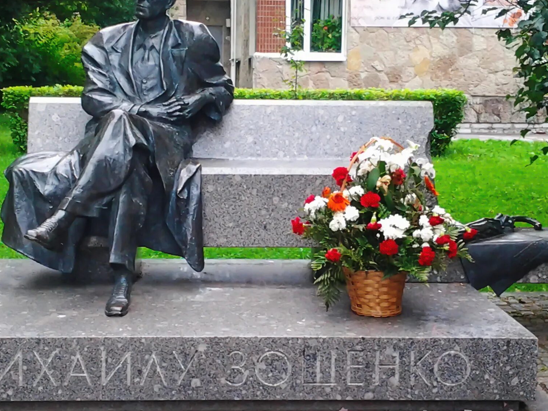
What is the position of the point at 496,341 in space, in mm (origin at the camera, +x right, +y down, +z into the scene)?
(974, 597, 4007)

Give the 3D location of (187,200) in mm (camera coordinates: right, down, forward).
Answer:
(-468, -30, 4852)

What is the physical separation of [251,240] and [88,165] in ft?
3.58

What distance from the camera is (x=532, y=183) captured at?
10794mm

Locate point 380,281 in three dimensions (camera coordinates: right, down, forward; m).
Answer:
(0.50, 0.36, 4.25)

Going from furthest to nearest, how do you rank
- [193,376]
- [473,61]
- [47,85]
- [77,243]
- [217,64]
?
[47,85]
[473,61]
[217,64]
[77,243]
[193,376]

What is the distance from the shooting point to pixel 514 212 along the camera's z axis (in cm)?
883

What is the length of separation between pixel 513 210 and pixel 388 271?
5.16m

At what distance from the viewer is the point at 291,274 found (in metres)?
5.51

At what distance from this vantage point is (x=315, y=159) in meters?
5.84

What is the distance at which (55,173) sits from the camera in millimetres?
4722

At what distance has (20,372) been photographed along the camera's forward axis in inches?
154

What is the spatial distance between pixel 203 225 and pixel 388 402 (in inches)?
58.9

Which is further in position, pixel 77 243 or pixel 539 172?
pixel 539 172

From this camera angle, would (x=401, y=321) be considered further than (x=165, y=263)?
No

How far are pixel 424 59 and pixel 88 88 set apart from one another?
14.4m

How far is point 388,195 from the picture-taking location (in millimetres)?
4206

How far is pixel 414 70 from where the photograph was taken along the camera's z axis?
61.9 feet

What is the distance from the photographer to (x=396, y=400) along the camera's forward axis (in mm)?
4089

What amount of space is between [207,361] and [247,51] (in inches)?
690

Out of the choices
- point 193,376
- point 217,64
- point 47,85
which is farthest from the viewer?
point 47,85

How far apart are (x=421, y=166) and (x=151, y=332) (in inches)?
61.7

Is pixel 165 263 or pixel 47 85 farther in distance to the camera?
pixel 47 85
